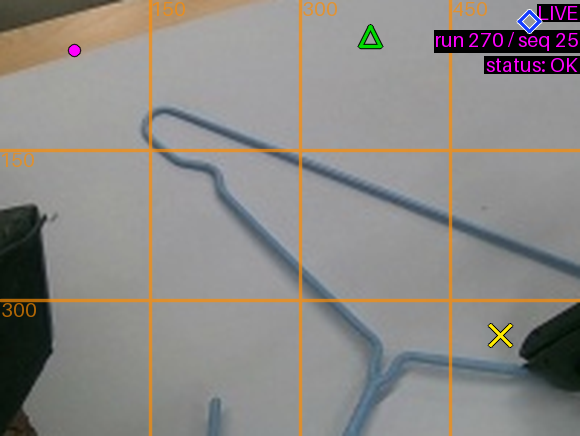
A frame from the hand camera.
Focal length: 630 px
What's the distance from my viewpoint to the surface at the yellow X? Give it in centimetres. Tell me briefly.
30.0 cm or so.
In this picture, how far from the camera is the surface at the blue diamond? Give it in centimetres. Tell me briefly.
Roughly 52.6 cm.
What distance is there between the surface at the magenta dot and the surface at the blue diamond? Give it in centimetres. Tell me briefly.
~37.1 cm
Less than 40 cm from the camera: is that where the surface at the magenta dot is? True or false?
false
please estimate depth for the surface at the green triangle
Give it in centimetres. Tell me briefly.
It's 48.9 cm away.
